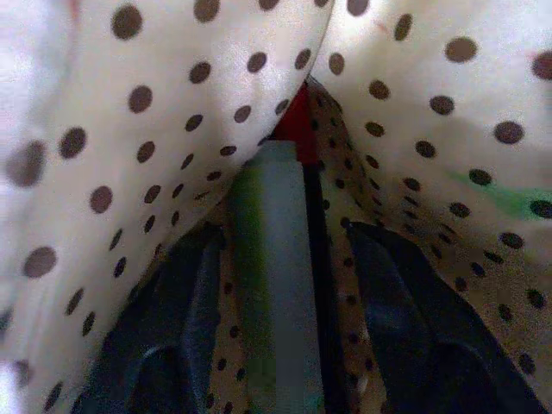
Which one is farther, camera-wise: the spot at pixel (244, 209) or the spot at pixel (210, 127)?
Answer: It's the spot at pixel (244, 209).
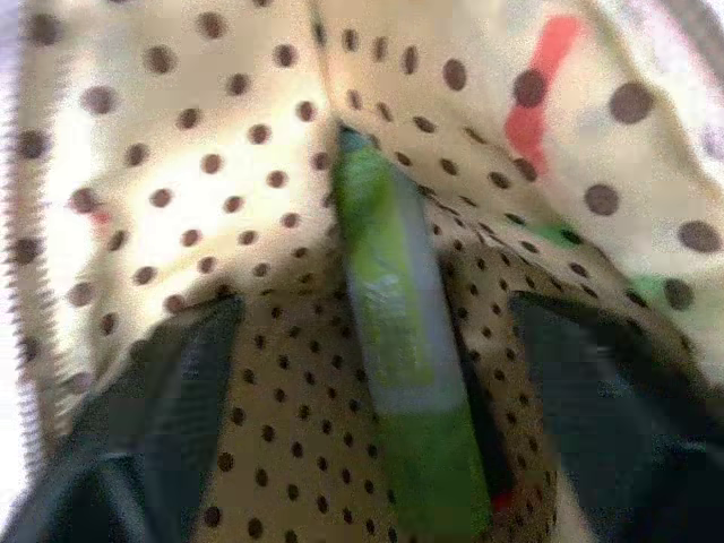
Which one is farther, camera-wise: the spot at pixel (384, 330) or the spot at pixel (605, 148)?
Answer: It's the spot at pixel (384, 330).
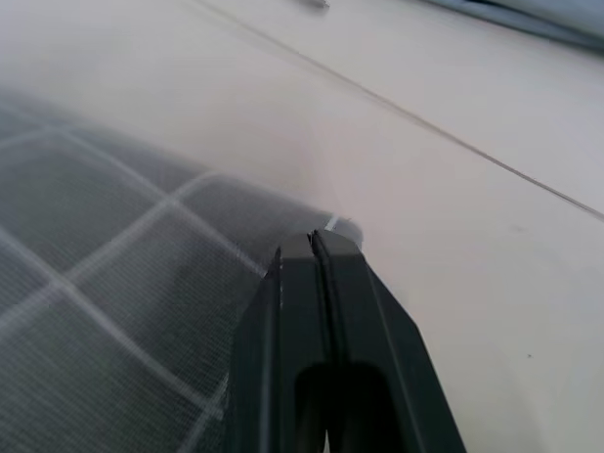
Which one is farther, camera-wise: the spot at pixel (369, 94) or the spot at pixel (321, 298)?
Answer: It's the spot at pixel (369, 94).
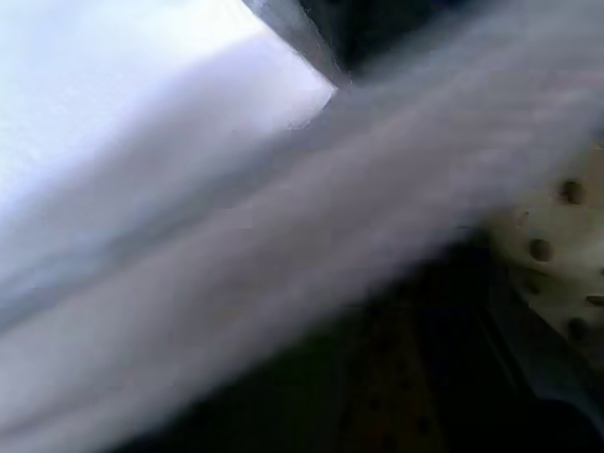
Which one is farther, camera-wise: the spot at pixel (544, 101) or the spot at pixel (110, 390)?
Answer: It's the spot at pixel (110, 390).
